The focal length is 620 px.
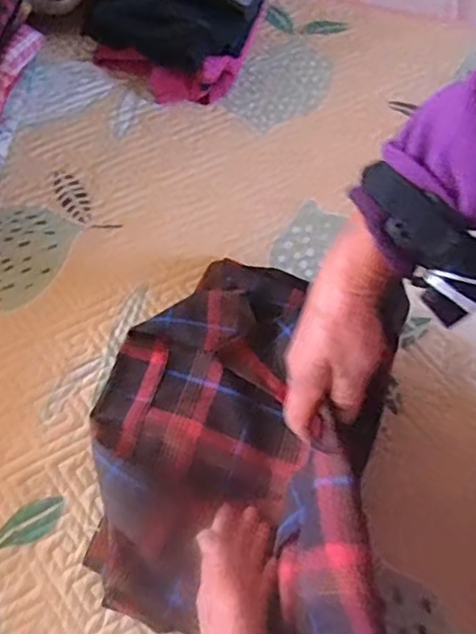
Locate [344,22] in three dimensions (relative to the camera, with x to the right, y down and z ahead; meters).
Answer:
(0.141, -0.390, 0.797)

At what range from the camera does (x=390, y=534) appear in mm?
557

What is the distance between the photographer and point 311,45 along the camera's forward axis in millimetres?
767

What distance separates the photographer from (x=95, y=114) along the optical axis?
2.267 feet

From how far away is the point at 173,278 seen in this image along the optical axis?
624mm

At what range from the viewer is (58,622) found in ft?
1.64

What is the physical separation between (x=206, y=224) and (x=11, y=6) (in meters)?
0.29

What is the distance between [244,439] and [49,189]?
13.10 inches

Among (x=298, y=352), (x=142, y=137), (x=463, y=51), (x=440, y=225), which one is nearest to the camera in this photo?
(x=440, y=225)

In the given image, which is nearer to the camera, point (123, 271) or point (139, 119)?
point (123, 271)

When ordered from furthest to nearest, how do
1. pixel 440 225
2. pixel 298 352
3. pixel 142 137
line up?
pixel 142 137
pixel 298 352
pixel 440 225

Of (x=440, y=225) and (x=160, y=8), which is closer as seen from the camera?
(x=440, y=225)

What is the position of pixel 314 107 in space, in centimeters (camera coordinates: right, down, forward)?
(9.2, -25.4, 73.4)

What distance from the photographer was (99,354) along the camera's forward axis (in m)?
0.58

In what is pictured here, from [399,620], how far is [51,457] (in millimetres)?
312

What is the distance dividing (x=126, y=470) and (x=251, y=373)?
14.2 centimetres

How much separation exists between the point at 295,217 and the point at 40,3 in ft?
1.25

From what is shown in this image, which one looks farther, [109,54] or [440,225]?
[109,54]

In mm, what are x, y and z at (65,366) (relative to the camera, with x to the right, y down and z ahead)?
(-162, 46, 574)

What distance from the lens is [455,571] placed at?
1.823ft

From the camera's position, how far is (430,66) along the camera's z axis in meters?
0.77

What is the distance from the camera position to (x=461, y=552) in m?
0.56

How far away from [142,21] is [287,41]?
21.9 cm
